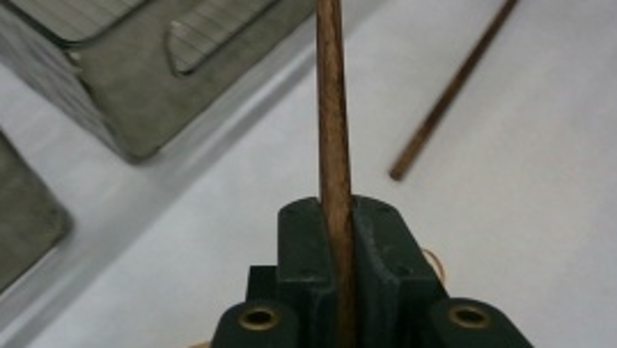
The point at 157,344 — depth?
0.187 metres

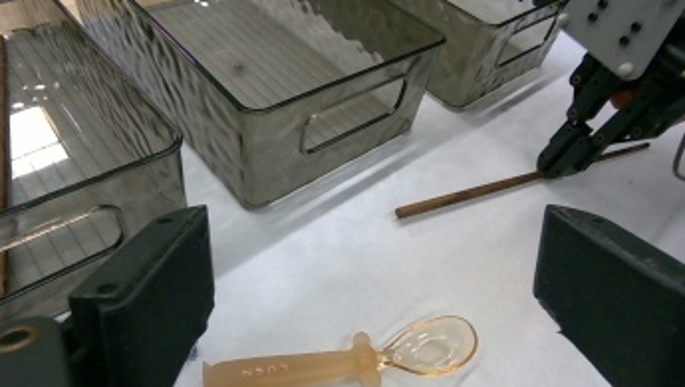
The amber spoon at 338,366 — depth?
0.199 metres

